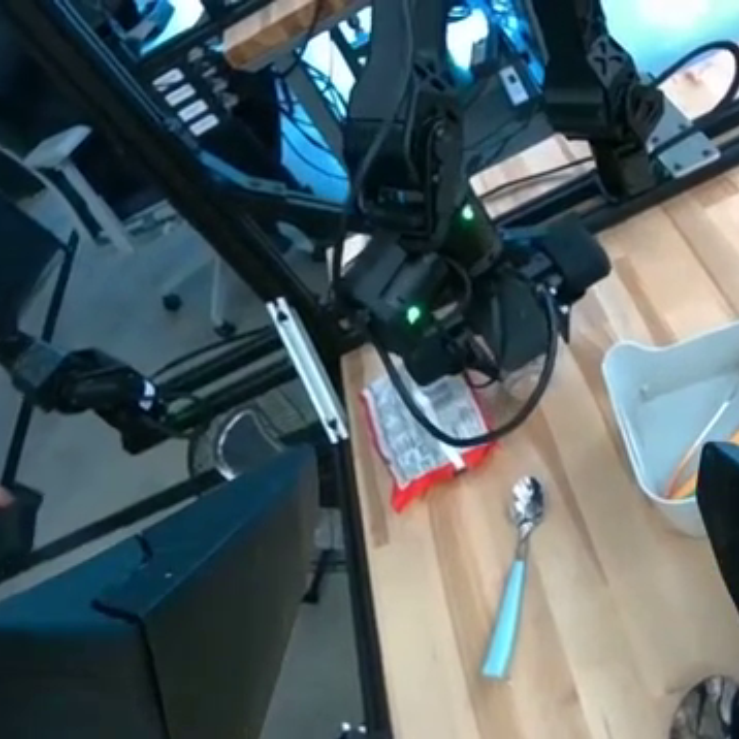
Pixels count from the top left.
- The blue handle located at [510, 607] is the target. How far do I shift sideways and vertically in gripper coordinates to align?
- right 2.9 cm and down 29.0 cm
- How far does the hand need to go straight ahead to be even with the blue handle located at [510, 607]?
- 30.8 cm
